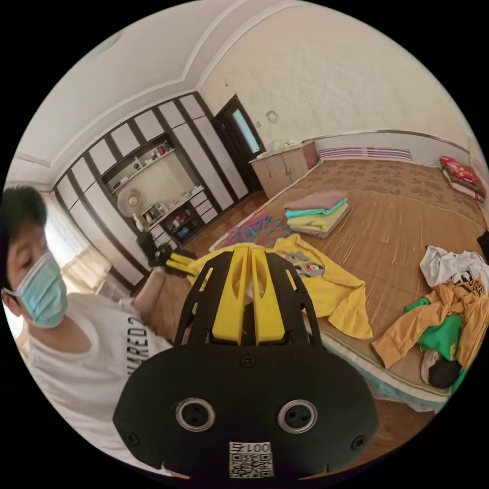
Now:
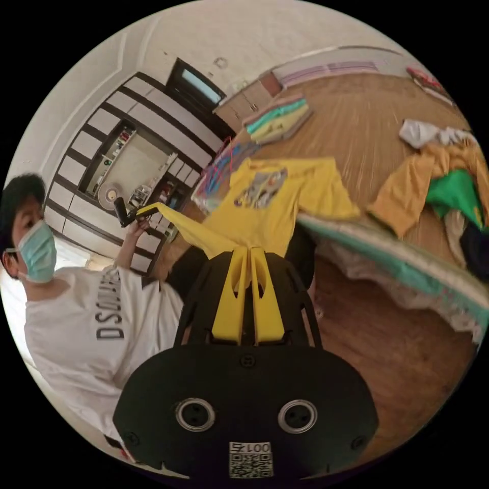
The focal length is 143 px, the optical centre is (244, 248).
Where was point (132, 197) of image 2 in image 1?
[147, 211]
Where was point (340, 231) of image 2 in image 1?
[347, 356]
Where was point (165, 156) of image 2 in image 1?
[191, 185]
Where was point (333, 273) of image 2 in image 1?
hidden
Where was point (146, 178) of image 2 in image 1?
[167, 198]
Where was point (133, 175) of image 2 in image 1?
[156, 190]
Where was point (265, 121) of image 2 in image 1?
[307, 214]
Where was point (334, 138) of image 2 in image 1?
[365, 256]
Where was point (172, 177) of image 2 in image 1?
[191, 207]
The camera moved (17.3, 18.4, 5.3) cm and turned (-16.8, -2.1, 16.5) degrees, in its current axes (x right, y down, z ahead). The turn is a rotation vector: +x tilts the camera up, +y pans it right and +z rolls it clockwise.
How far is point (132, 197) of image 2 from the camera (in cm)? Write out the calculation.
In image 1: (147, 211)
Lens distortion: too large to triangulate
Depth ≈ 251.3 cm
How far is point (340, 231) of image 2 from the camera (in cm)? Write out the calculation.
In image 1: (347, 356)
Lens distortion: too large to triangulate
Depth ≈ 31.8 cm
